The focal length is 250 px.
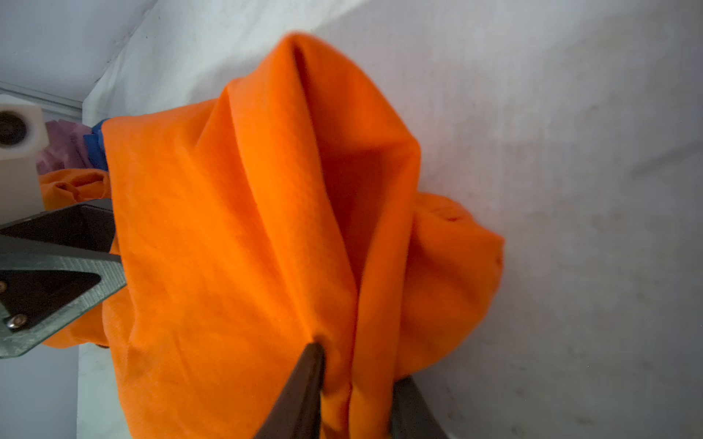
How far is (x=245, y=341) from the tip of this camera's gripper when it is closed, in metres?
0.042

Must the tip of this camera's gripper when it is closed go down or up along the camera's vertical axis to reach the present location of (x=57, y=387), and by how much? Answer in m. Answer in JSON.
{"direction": "down", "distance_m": 0.295}

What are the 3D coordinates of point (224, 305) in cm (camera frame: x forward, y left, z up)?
(10.3, 5.2, -3.6)

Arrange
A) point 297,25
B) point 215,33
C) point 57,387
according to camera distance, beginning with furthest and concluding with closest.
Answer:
point 57,387
point 215,33
point 297,25

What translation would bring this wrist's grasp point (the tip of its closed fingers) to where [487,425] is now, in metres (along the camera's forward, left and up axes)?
(-0.018, -0.043, -0.011)

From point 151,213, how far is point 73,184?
0.225 metres

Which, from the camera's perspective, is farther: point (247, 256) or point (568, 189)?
point (247, 256)

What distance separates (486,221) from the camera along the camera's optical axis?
0.077m

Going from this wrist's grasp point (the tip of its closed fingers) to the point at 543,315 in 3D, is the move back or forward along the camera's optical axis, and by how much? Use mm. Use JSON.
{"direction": "back", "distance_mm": 26}

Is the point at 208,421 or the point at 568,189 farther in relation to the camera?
the point at 208,421

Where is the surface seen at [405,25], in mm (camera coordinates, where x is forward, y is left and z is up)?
(92, -22, 66)

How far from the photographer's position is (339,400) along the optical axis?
0.072m

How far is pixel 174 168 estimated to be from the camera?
4.16 inches

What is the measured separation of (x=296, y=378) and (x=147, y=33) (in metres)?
0.353

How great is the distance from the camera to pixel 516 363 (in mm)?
73

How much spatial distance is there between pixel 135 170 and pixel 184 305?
66 mm

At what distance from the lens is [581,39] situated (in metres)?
0.064

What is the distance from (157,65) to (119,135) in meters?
0.167

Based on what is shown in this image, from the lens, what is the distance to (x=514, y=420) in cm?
7.3

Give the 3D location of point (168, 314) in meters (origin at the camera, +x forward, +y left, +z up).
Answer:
(0.118, 0.085, -0.045)

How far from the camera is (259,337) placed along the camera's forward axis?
9.5 centimetres

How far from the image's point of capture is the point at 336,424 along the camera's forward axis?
73 mm

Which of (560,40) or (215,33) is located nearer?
(560,40)

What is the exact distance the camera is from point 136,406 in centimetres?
12.5

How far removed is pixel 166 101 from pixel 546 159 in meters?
0.288

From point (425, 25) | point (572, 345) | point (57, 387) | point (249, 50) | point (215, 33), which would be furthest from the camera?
point (57, 387)
